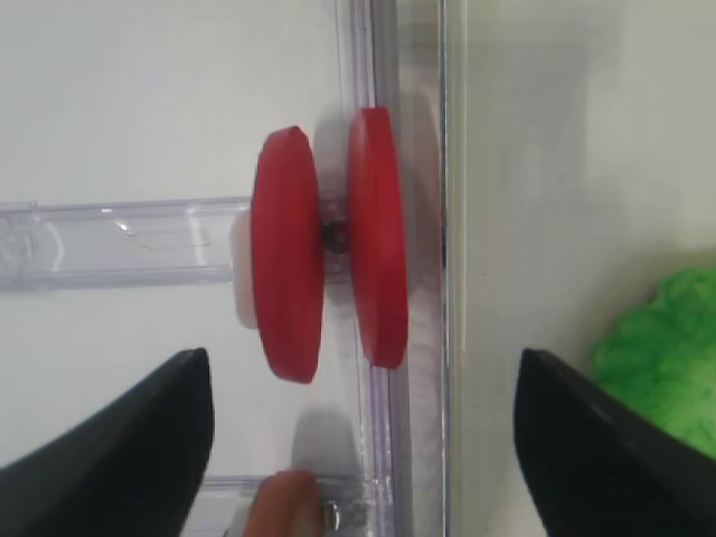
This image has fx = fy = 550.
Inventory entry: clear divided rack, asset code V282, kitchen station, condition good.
What's the as-the-crow-flies distance from the tomato slices located at (290,255) to the point at (242,413)? [cm] Return JSON.
Answer:
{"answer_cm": 12.7}
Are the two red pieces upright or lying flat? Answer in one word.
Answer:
Upright
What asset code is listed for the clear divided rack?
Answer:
The asset code listed for the rack is V282.
I need to know if the point at (676,137) is closer than 40cm to the camera. Return JSON.
Answer:
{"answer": true}
Given 30cm, is the tomato slices located at (290,255) nearer the camera than that? Return JSON.
Answer:
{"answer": true}
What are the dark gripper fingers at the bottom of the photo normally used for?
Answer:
They are used for grasping and holding objects.
What is the depth value of the point at (116,478)? [cm] Return JSON.
Answer:
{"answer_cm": 7.8}
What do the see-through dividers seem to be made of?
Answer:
Clear plastic
